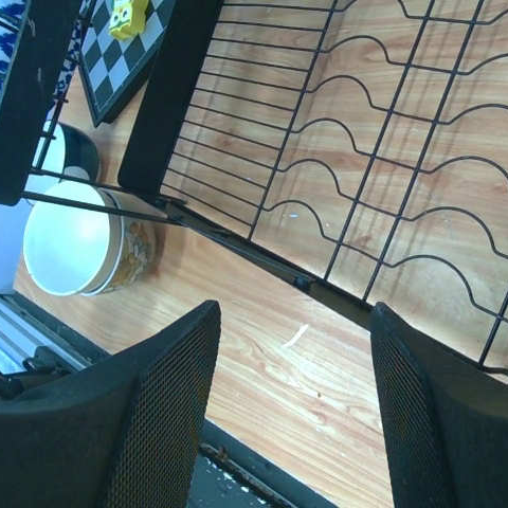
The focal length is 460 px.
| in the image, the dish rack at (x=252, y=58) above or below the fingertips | above |
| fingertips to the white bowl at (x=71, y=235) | 44cm |
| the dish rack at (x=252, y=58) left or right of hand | left |
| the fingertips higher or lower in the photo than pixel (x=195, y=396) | higher |
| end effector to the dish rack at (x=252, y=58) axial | 37cm |
